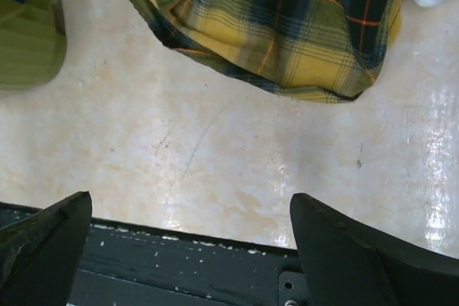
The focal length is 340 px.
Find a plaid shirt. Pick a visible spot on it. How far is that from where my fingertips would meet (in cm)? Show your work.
Where the fingertips would meet: at (190, 197), depth ~ 14.9 cm
Plaid shirt: at (291, 19), depth ~ 29.1 cm
Forward = object depth - fingertip depth = 29.1 - 14.9 = 14.2 cm
Right of the fingertips ~ 8.4 cm
Down from the fingertips ~ -13.5 cm
Total distance = sqrt(forward**2 + right**2 + down**2) = sqrt(14.2**2 + 8.4**2 + (-13.5)**2) = 21.3 cm
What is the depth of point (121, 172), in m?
0.395
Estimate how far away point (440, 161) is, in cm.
26.4
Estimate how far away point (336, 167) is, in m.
0.296
